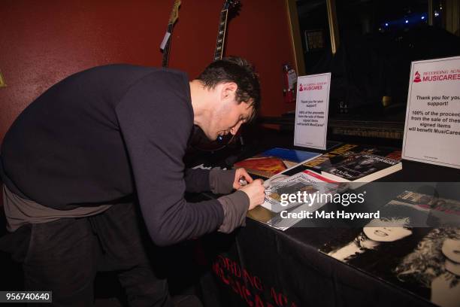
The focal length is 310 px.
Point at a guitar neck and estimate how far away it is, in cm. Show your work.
Location: (221, 35)
Edge pixels: (217, 59), (225, 10)
Apparent size = sqrt((225 - 217)**2 + (59 - 10)**2) = 50 px
Physical size ~ 27.4 cm
Depth = focal length * physical size / apparent size = 310 * 27.4 / 50 = 169.9 cm
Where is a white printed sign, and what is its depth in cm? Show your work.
Location: (312, 110)
Edge pixels: (309, 147), (315, 74)
Apparent size = sqrt((315 - 309)**2 + (147 - 74)**2) = 73 px
Physical size ~ 25.2 cm
Depth = focal length * physical size / apparent size = 310 * 25.2 / 73 = 107.0 cm
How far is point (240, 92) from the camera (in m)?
0.744
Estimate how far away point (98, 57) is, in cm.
152.3
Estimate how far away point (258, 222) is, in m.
0.734
